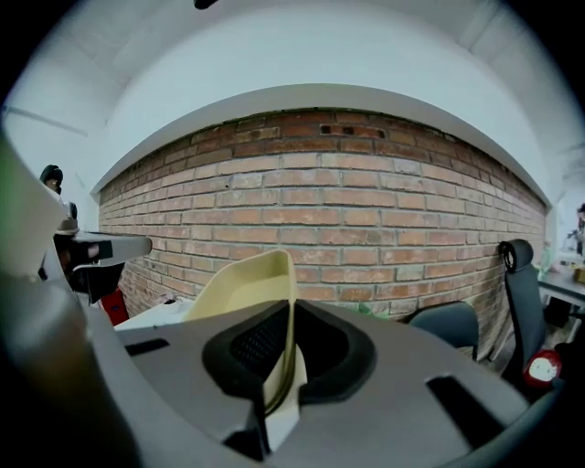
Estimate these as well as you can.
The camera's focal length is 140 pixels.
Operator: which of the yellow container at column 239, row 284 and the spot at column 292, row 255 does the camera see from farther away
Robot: the spot at column 292, row 255
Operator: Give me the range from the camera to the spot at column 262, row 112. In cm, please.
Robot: about 39.1cm
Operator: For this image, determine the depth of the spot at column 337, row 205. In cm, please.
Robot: about 38.6cm
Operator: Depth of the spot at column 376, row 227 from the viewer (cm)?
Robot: about 36.9cm
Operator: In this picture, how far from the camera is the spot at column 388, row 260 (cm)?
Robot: about 36.4cm
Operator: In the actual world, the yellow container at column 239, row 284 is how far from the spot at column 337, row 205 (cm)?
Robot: about 32.8cm
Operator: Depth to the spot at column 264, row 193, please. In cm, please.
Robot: about 41.3cm
